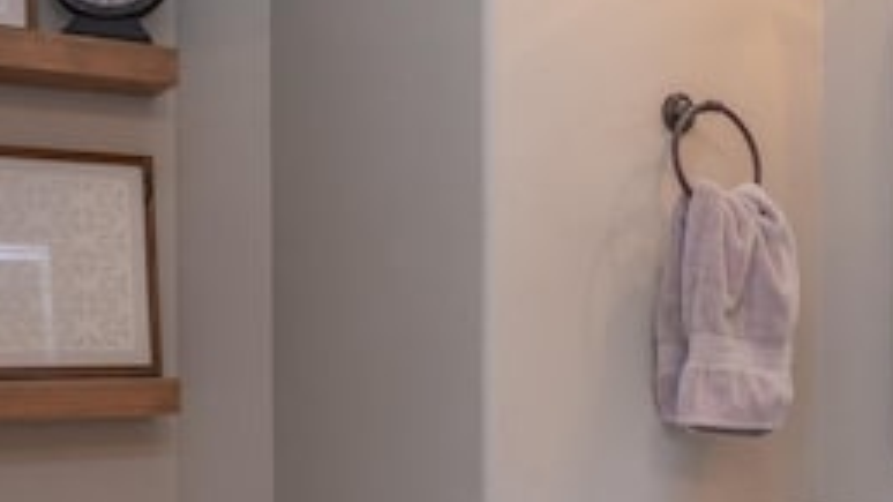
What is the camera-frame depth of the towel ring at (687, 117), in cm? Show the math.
Opposite edges: (668, 149), (760, 150)
True size across the line of sight ≈ 12.5 cm
Size in the image = sqrt((760 - 668)^2 + (150 - 149)^2) = 92 px
Focal length ≈ 1000 px
Distance = focal length * true size / size in the image = 1000 * 12.5 / 92 = 135.9 cm
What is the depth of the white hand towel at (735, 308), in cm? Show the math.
Opposite edges: (735, 184), (722, 432)
True size across the line of sight ≈ 31.8 cm
Size in the image = sqrt((735 - 722)^2 + (432 - 184)^2) = 248 px
Distance = focal length * true size / size in the image = 1000 * 31.8 / 248 = 128.2 cm
